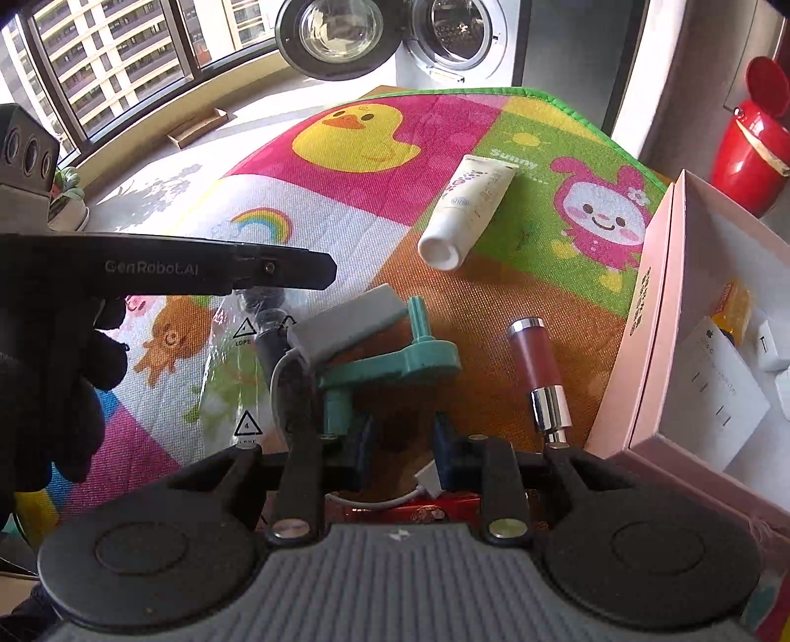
At which pixel can you see the open pink box, and how far away, in centimetres?
[656, 316], 14 cm
Give a pixel on a teal plastic holder, and its distance along the optical axis in centimetres.
[395, 365], 17 cm
Point to a grey block, then give the depth in centimetres.
[345, 321], 18 cm
At which pixel can you see the white tube, and how far away, in centimetres?
[467, 212], 21 cm
